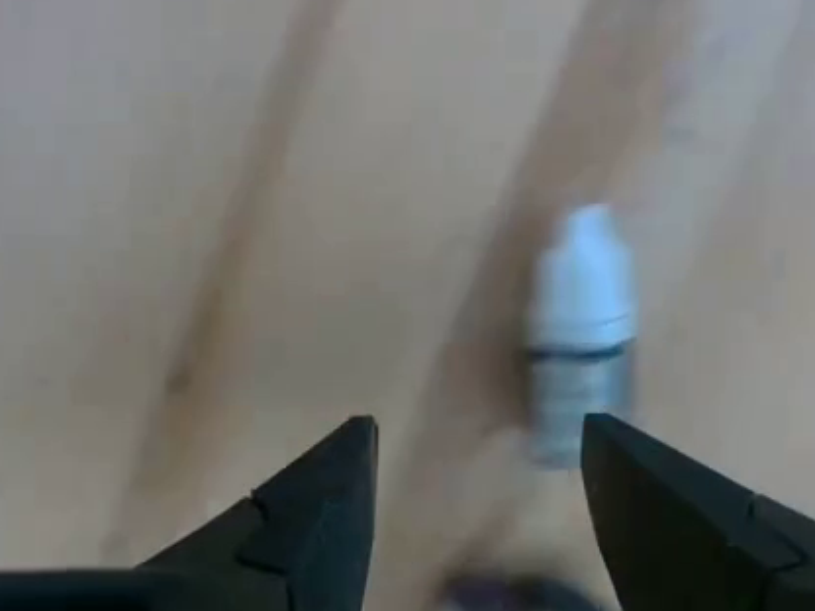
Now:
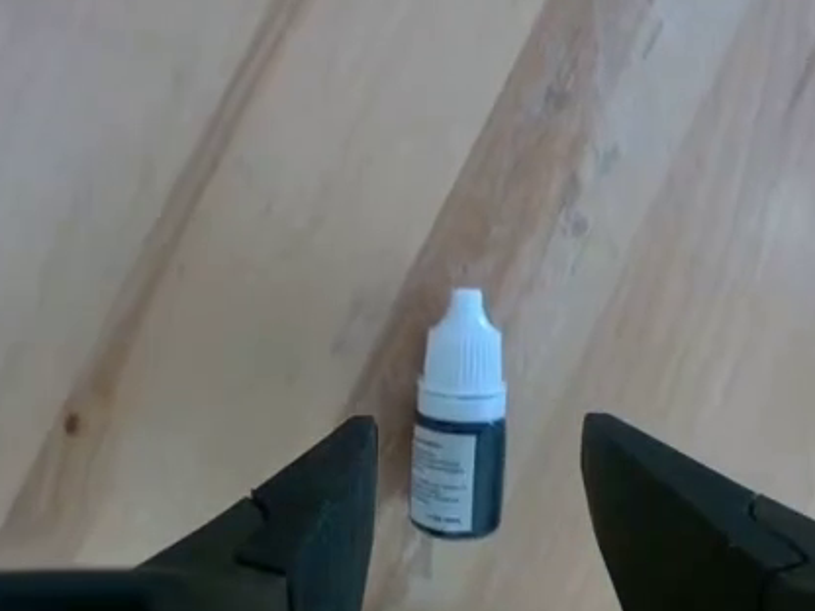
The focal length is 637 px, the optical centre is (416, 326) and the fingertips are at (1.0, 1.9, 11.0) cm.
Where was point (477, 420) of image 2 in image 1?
[597, 346]
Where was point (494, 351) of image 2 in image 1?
[605, 273]
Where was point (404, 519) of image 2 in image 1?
[521, 453]
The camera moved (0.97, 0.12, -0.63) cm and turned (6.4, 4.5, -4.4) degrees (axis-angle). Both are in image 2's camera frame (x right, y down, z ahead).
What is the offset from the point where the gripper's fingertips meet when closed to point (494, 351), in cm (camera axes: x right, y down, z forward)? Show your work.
In image 1: (605, 273)
Lens distortion: small
Without the rotation = (605, 273) rotated by (-6.4, -4.5, 4.4) degrees = (552, 357)
Disparity in x = 552 − 494 = 58 px
Pixels from centre = 552 − 416 = 136 px
Depth = (focal length × move right − pixels from centre × move ahead) / disparity = (637 × 0.97 − 136 × (-0.63)) / 58 = (617.89 − (-85.68)) / 58 = 703.57 / 58 = 12.1 cm
Right of the camera = (x − centre x) × depth / focal length = (494 − 416) × 12.1 / 637 = 1.5 cm
Down from the camera = (y − centre y) × depth / focal length = (351 − 326) × 12.1 / 637 = 0.5 cm
From the fingertips = (right, down, depth) − fingertips = (1.5, 0.5, 12.1) − (1.0, 1.9, 11.0) = (0.5, -1.4, 1.1) cm
Between the fingers? no
